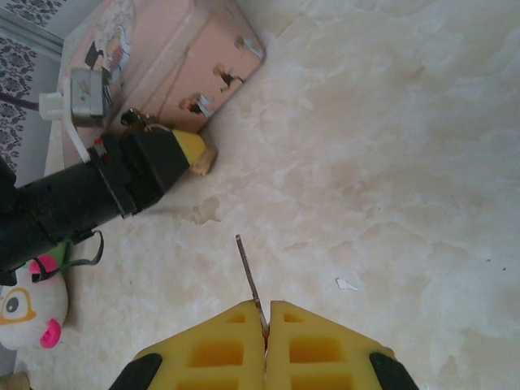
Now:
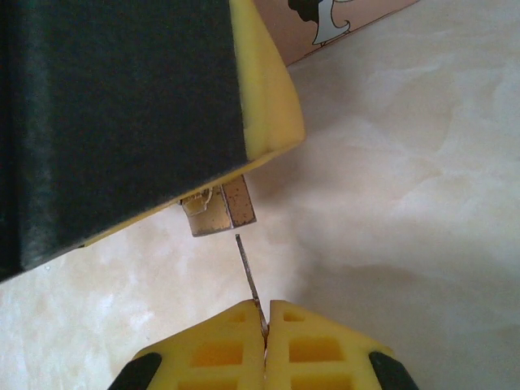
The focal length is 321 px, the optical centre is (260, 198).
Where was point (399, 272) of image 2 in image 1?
[301, 243]
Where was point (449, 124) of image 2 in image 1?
[303, 187]
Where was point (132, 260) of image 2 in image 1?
[201, 280]
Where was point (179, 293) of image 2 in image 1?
[228, 284]
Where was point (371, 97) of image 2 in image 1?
[277, 181]
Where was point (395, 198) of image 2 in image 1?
[294, 218]
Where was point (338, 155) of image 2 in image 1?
[272, 207]
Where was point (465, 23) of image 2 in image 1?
[299, 148]
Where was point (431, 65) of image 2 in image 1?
[293, 165]
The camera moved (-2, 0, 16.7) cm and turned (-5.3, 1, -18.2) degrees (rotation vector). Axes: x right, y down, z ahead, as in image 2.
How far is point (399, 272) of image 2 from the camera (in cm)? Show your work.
Match in image 1: (301, 243)
Lens distortion: small
Corrected for the turn = (301, 243) rotated by (5.3, -1, 18.2) degrees = (284, 223)
Parallax in x = 284 - 399 = -115 px
Pixels from centre = 284 - 260 = 24 px
Depth = (focal length * move right - pixels from centre * move ahead) / parallax = (321 * (-2) - 24 * 16.7) / (-115) = (-642 - 400.8) / (-115) = -1042.8 / (-115) = 9.1 cm
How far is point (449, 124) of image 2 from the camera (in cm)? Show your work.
Match in image 1: (303, 187)
Lens distortion: small
Corrected for the turn = (303, 187) rotated by (5.3, -1, 18.2) degrees = (304, 171)
Parallax in x = 304 - 449 = -145 px
Pixels from centre = 304 - 260 = 44 px
Depth = (focal length * move right - pixels from centre * move ahead) / parallax = (321 * (-2) - 44 * 16.7) / (-145) = (-642 - 734.8) / (-145) = -1376.8 / (-145) = 9.5 cm
